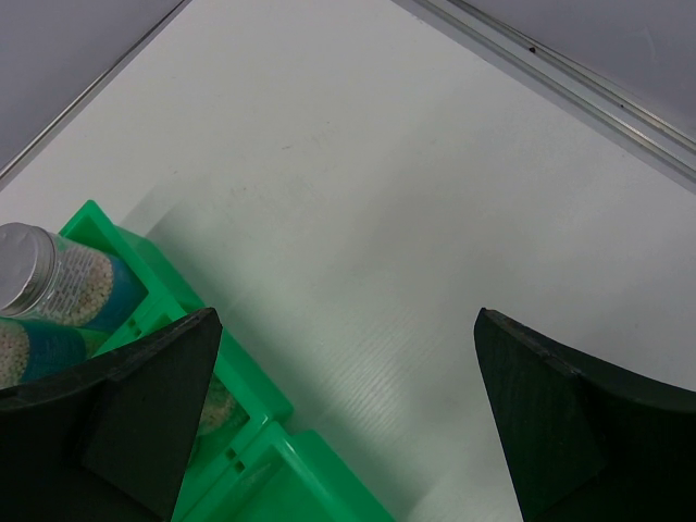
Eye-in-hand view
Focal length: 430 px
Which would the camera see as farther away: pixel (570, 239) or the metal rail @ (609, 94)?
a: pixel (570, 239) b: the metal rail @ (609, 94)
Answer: b
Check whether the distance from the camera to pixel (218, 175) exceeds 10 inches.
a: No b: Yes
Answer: b
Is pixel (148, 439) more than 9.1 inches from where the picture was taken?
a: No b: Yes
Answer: a
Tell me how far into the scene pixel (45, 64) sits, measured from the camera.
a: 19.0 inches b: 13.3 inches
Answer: a
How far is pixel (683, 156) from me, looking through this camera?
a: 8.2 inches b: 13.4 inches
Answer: b
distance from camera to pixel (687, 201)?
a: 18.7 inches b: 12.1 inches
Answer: b
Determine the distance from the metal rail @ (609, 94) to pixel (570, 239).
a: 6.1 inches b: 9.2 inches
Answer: a
